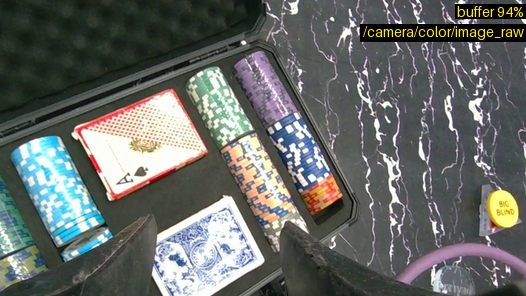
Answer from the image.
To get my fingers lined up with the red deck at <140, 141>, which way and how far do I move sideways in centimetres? left: 6.4
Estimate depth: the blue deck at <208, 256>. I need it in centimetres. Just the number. 27.6
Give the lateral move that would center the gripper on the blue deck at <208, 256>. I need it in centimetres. left: 0.8
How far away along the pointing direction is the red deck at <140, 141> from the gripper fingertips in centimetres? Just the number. 12.3
